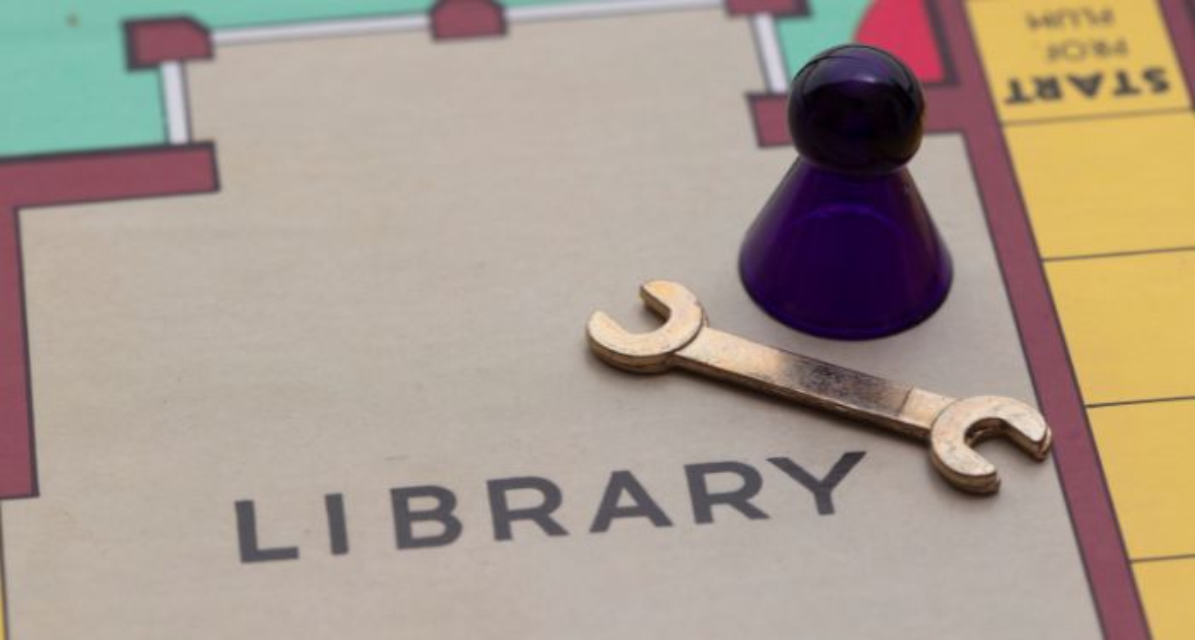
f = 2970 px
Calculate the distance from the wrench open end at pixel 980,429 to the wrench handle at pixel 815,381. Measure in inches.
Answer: Approximately 0.5 inches.
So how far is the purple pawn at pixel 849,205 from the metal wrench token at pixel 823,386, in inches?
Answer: About 0.6 inches apart.
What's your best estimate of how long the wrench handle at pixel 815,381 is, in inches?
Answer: Somewhere around 0.8 inches.
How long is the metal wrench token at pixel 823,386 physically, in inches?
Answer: I'd guess 1.4 inches.
